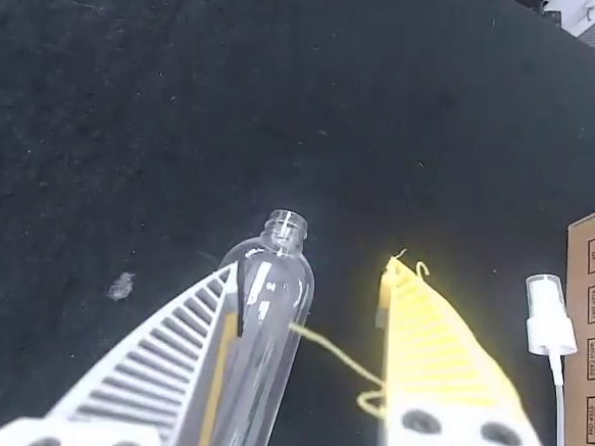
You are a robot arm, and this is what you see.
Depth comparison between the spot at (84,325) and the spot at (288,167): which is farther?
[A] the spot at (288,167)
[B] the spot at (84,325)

A

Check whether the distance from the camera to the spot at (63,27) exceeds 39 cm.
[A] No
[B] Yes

A

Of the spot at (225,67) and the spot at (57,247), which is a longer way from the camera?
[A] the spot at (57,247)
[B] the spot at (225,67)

B

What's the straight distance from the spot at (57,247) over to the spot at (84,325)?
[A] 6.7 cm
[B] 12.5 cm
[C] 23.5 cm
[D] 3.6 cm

D

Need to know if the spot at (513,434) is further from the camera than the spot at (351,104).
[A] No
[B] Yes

A

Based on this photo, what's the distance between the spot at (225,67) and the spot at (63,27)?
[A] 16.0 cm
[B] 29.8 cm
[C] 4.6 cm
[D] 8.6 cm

D

